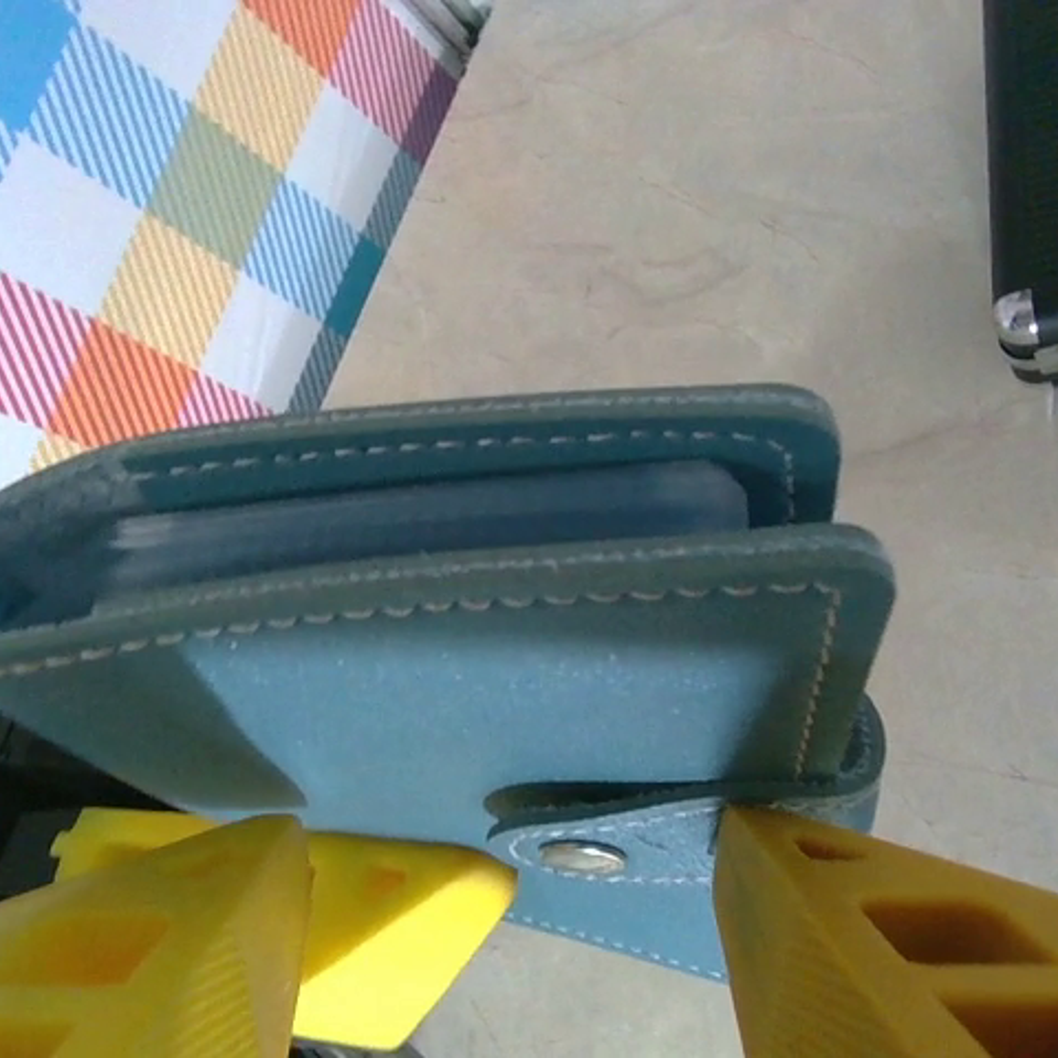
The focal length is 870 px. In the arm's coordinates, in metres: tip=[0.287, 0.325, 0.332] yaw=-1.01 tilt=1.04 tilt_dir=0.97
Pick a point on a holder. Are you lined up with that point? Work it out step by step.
Holder: pixel (461, 640)
Where the gripper would land if lowered straight down: (604, 871)
Error right in the picture ~ 0.018 m, ignoring height (the point only appears left of the landing spot because of the viewpoint)
Error up in the picture ~ 0.011 m
Picture right, in the arm's axes = (cos(yaw), sin(yaw)) = (cos(-1.01), sin(-1.01)) = (0.532, -0.847)
Picture up, in the arm's axes = (-sin(yaw), cos(yaw)) = (0.847, 0.532)
Move = error right * picture right + error up * picture up = 0.018 * (0.532, -0.847) + 0.011 * (0.847, 0.532) = (0.019, -0.009) m
New position = tip + move = (0.287, 0.325) + (0.019, -0.009) = (0.306, 0.316) m
Distance to move = sqrt(0.019**2 + (-0.009)**2) = 0.021 m
Lined up (within 0.02 m)? 0.021 >= 0.02, so no
